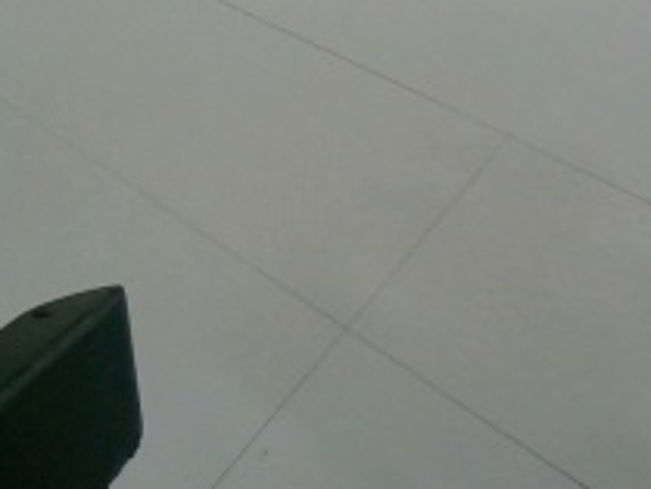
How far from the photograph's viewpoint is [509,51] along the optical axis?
0.859ft

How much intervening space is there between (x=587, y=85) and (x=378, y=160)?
8.3 centimetres

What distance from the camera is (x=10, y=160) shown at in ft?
0.909

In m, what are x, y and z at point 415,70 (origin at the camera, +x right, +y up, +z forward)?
(0.036, 0.068, 0.265)

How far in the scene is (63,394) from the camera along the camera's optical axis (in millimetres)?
76

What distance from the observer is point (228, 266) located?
9.13 inches

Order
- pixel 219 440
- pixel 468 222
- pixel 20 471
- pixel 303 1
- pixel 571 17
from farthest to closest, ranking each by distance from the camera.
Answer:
pixel 303 1, pixel 571 17, pixel 468 222, pixel 219 440, pixel 20 471

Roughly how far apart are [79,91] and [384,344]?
0.172 m

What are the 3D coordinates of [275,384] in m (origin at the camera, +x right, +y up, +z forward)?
(-0.014, -0.042, 0.206)

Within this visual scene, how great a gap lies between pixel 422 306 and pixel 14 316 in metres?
0.136

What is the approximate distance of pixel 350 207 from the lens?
0.773 feet

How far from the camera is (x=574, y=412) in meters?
0.183

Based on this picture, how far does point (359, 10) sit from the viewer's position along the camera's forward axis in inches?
11.39

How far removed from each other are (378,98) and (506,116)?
0.049 m

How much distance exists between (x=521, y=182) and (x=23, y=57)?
219 millimetres

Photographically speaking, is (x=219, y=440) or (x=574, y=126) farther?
(x=574, y=126)

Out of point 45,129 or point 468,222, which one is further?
point 45,129

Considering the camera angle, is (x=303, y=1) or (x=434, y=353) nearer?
(x=434, y=353)

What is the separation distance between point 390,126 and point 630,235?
9.4 centimetres

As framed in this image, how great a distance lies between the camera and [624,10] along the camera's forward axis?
26.3 centimetres

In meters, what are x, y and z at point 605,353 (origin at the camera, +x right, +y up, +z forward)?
(0.083, -0.032, 0.190)

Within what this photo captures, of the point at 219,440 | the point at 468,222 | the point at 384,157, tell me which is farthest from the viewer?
the point at 384,157

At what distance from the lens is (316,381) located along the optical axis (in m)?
0.204
